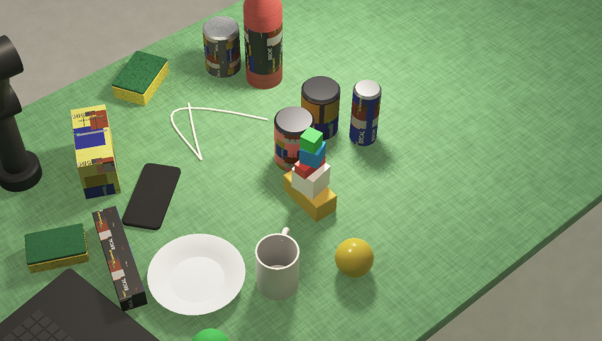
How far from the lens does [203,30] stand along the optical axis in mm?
1731

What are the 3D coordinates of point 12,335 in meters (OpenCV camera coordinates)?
(-0.461, 0.264, 1.378)

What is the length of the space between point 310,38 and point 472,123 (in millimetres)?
410

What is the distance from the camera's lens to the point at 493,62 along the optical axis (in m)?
1.841

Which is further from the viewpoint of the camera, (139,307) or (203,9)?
(203,9)

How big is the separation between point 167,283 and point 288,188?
0.284 m

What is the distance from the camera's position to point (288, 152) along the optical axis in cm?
158.4

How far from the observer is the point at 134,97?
5.676 ft

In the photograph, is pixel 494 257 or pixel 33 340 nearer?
pixel 33 340

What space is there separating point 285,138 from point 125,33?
5.655ft

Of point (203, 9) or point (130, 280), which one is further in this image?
point (203, 9)

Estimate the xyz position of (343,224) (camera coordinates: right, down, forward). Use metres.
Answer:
(0.076, 0.098, 1.549)

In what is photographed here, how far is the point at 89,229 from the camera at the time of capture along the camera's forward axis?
1535 millimetres

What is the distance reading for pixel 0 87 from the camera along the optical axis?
1.351m

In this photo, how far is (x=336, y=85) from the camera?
5.341ft

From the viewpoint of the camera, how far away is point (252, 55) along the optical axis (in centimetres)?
171.7

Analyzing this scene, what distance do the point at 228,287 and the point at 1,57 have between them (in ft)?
1.684
